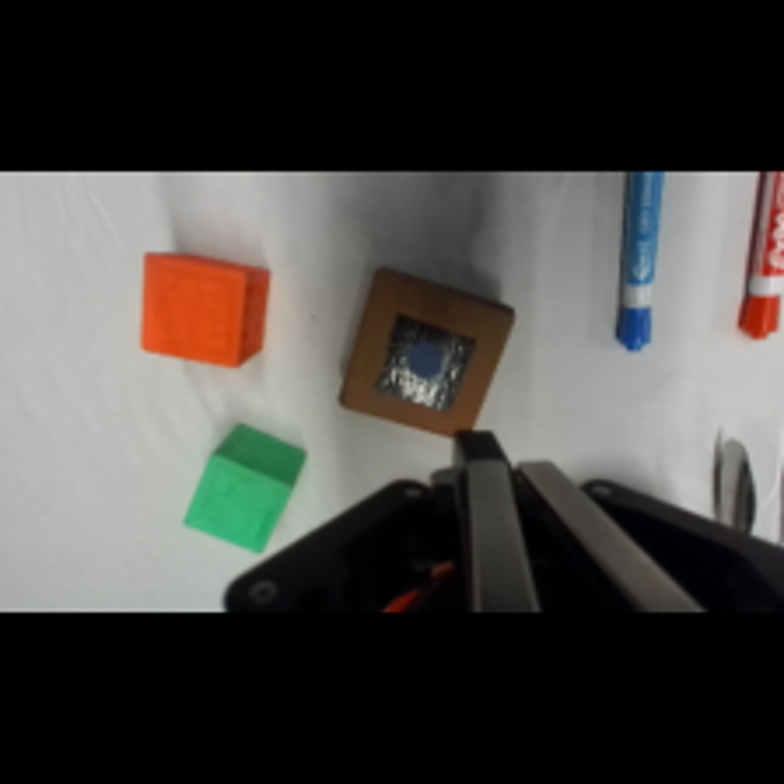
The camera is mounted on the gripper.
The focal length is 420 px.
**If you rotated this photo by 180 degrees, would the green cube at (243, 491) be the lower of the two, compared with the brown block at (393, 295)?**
No.

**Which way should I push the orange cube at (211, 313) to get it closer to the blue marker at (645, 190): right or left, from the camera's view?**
Right.

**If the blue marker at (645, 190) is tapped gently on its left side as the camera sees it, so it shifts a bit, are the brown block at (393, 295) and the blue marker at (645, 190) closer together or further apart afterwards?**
Further apart.

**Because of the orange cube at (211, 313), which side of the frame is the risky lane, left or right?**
Left.

